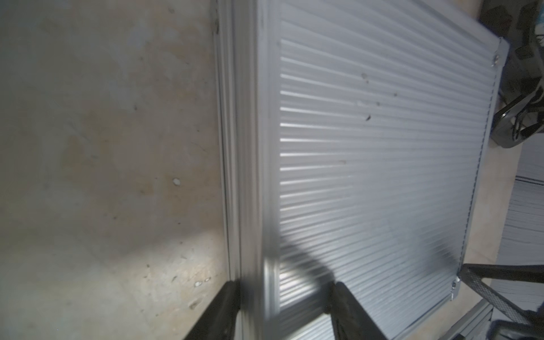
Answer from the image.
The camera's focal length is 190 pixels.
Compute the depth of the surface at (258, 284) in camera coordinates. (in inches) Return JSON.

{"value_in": 3.1}

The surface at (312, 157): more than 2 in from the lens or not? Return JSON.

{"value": true}

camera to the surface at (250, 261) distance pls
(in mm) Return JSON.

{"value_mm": 81}

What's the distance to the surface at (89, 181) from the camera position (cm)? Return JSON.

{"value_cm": 8.9}

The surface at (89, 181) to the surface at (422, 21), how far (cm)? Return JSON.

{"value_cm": 17.6}

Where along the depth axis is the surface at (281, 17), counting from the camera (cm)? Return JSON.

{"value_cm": 6.1}

